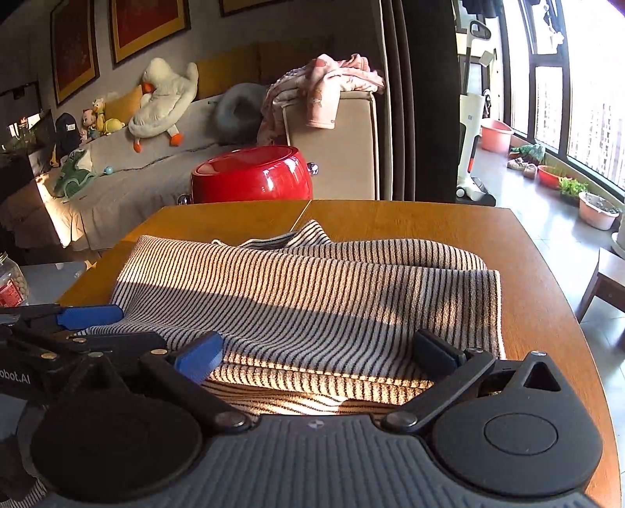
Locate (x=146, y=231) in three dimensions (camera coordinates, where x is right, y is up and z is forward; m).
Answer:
(-0.253, 0.051, 0.381)

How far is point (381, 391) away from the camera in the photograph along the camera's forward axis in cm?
13.0

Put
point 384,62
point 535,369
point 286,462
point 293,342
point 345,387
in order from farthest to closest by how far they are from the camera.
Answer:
point 384,62 > point 293,342 > point 345,387 > point 535,369 > point 286,462

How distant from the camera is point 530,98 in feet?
7.047

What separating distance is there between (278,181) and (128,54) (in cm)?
194.3

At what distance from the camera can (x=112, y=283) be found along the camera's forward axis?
27.5 centimetres

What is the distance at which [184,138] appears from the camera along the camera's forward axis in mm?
1354

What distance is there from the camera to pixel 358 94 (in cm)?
65.8

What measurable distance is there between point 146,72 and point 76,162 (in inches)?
31.32

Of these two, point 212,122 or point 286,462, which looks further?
point 212,122

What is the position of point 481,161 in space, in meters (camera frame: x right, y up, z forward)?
(1.531, 0.965, 2.273)

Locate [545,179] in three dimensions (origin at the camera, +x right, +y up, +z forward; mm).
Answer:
(1852, 693, 1732)

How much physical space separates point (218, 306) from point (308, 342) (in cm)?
7.2

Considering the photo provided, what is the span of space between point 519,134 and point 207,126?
10.857ft

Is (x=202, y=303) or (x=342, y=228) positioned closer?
(x=202, y=303)

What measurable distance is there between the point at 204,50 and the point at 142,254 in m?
1.681

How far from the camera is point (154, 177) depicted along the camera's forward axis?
101.5 centimetres

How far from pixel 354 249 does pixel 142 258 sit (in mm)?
185

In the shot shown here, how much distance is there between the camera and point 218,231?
1.118ft

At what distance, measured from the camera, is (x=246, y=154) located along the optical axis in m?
0.589

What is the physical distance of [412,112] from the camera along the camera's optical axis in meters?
0.827

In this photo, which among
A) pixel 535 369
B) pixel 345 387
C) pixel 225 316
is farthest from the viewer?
pixel 225 316

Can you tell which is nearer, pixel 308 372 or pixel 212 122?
pixel 308 372
